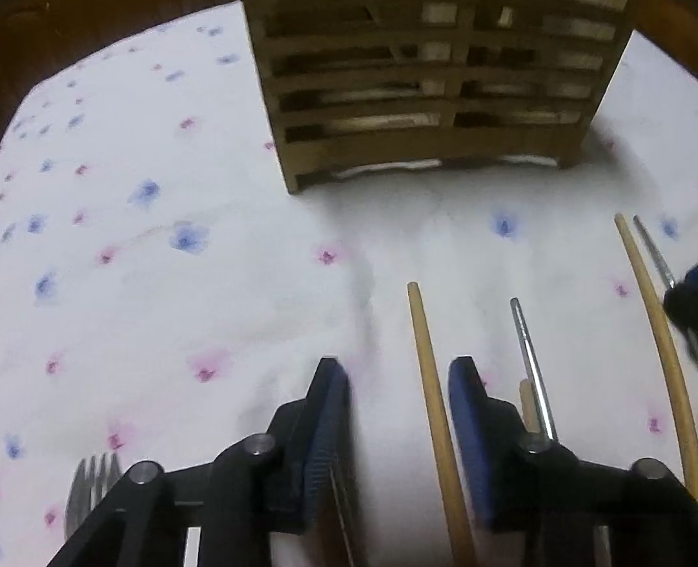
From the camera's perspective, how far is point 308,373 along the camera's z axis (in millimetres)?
118

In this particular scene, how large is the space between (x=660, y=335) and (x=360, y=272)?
0.115 m

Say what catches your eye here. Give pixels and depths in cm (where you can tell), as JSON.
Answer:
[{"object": "wooden chopstick", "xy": [422, 336], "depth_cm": 12.2}, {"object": "metal chopstick", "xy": [528, 349], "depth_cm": 11.7}, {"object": "fork", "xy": [92, 491], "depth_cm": 9.9}, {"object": "slatted wooden utensil holder", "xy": [434, 84]}]

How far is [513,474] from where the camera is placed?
0.065 meters

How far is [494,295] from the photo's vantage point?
12.7 centimetres

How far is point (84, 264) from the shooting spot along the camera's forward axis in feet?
0.469

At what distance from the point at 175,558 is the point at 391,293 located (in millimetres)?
100

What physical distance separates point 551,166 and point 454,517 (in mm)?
147

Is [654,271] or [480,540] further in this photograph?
[654,271]

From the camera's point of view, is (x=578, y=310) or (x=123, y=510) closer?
(x=123, y=510)

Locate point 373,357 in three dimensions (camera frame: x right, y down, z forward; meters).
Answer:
(0.007, 0.022, 0.119)

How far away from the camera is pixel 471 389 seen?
95 mm

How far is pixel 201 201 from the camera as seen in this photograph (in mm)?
154

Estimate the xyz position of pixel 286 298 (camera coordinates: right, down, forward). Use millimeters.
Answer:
(-21, 5, 130)

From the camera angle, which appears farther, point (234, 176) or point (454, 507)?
point (234, 176)

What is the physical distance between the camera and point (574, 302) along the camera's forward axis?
0.404ft

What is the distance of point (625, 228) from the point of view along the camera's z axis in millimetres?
138

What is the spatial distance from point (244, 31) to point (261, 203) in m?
0.171
